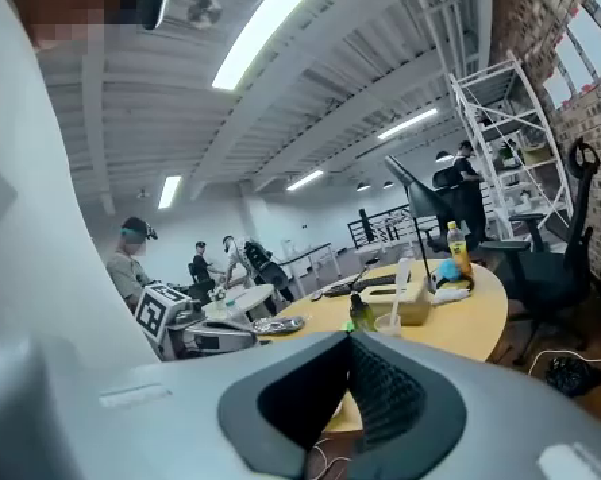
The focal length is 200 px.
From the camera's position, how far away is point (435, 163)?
150.79 inches

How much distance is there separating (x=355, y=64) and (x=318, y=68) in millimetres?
535

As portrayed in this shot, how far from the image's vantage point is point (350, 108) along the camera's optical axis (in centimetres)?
307.8

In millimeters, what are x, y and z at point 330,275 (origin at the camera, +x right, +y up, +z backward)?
(663, -827, -4617)

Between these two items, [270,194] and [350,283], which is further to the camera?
[270,194]

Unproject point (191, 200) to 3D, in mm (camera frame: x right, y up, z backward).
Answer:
(-2605, 908, -4701)

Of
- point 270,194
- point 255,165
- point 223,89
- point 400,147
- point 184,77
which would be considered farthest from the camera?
point 270,194

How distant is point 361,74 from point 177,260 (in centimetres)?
487.7

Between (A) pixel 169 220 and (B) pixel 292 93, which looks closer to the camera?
(B) pixel 292 93

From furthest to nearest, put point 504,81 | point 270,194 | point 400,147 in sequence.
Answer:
point 270,194 > point 400,147 > point 504,81

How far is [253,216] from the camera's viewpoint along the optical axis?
16.887 feet

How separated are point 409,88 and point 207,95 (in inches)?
112.00

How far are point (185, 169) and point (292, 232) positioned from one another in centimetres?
278.6

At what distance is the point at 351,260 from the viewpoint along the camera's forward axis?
15.593 ft

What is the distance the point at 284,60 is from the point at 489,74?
2.021 m

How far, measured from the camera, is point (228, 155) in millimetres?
3894

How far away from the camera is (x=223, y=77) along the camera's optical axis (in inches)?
51.96

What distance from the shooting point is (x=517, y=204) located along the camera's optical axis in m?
1.175

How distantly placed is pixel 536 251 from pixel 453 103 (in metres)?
3.861

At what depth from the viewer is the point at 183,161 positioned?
11.365ft

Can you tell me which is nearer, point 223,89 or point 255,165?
point 223,89

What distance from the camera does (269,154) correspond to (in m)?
4.461

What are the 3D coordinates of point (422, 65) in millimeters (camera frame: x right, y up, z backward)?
(1622, 2599, -2043)
